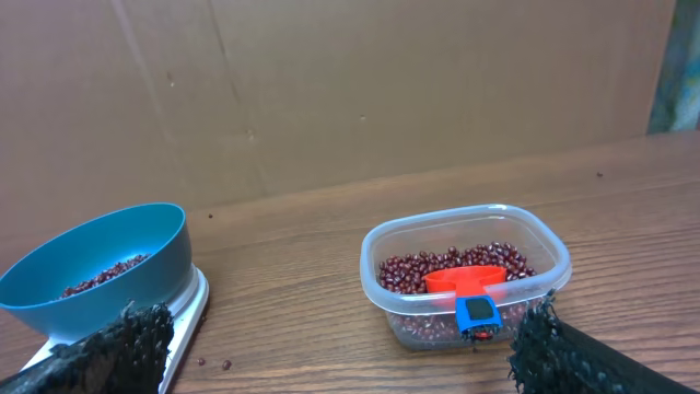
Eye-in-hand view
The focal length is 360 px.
How far is the bowl near (104, 268) from the spot at pixel (240, 185)?

27 cm.

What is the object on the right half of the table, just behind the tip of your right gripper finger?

It is a clear plastic container with a scoop in it.

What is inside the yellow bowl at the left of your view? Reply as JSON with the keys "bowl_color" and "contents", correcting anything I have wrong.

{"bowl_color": "teal blue, not yellow", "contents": "small dark red beans"}

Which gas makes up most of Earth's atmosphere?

Nitrogen

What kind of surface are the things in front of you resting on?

A brown wood-grain tabletop

